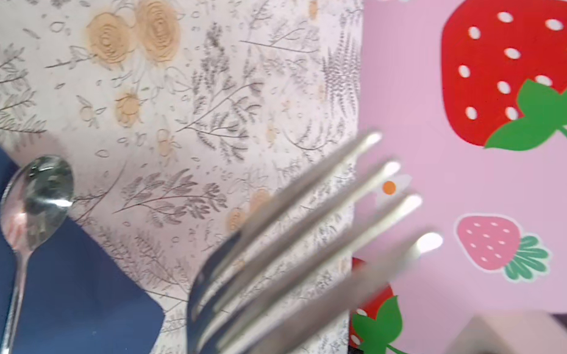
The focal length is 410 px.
What's the z-distance of the point at x=210, y=106 from the camera?
30.6 cm.

What's the z-distance of the point at x=519, y=153 from the camera?
56.7 cm.

What's the z-distance of the point at x=522, y=6 from the camera?
55.9 cm.

What's the z-distance of the point at x=324, y=69 from the camera?
48.1 cm.

What's the z-distance of the point at x=63, y=99 from the camera?
19.6 cm.

What's the z-distance of the point at x=87, y=86 from the camera?
20.8 cm.

